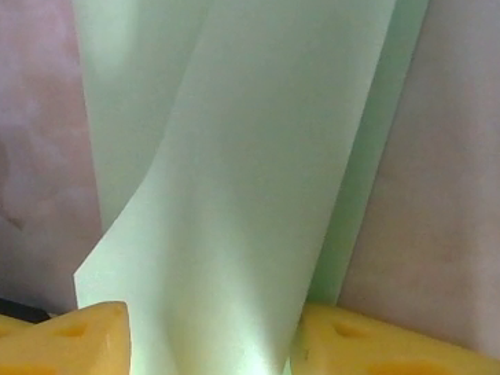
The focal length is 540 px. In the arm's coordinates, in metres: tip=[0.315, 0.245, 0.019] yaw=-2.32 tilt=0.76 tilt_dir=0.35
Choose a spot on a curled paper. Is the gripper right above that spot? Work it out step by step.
Curled paper: pixel (280, 135)
Spot straight below the gripper: (215, 329)
Offset right in the picture ≈ 0.012 m
Offset up in the picture ≈ 0.036 m
Picture right, in the arm's axes = (cos(yaw), sin(yaw)) = (cos(-2.32), sin(-2.32)) = (-0.681, -0.732)
Picture up, in the arm's axes = (-sin(yaw), cos(yaw)) = (0.732, -0.681)
Move = offset right × picture right + offset up × picture up = 0.012 × (-0.681, -0.732) + 0.036 × (0.732, -0.681) = (0.018, -0.033) m
Target = tip + move = (0.315, 0.245) + (0.018, -0.033) = (0.333, 0.212) m
Distance to move = √(0.018² + (-0.033)²) = 0.038 m
Lined up (within 0.02 m)? 0.038 ≥ 0.02, so no
